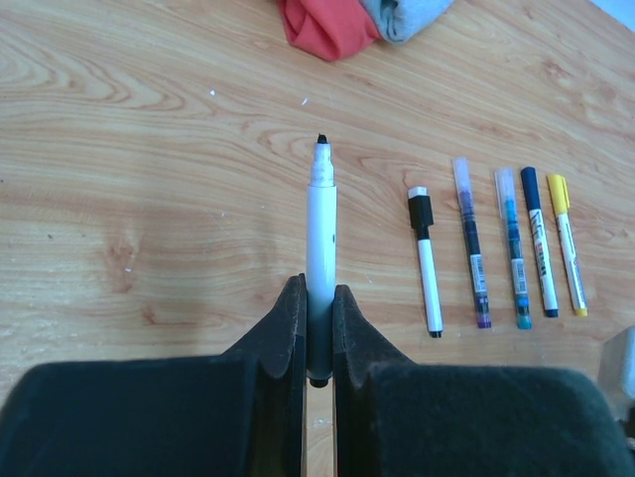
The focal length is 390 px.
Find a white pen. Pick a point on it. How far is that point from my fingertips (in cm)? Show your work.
Where the fingertips would meet: at (321, 290), depth ≈ 14.9 cm
White pen: at (420, 204), depth ≈ 28.7 cm
Ahead = object depth - fingertip depth = 28.7 - 14.9 = 13.8 cm
Right of the fingertips ≈ 7.2 cm
Down from the fingertips ≈ -4.6 cm
Distance = sqrt(ahead^2 + right^2 + down^2) = sqrt(13.8^2 + 7.2^2 + (-4.6)^2) = 16.2 cm
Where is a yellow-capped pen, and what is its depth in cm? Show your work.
Position in the image: (559, 191)
Opposite edges: (555, 174), (582, 315)
Size in the image = sqrt((582 - 555)^2 + (315 - 174)^2) = 144 px
Real size ≈ 13.9 cm
Distance = focal length * real size / size in the image = 390 * 13.9 / 144 = 37.6 cm
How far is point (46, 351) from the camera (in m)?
0.176
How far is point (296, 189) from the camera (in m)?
0.254
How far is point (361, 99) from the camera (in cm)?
29.7
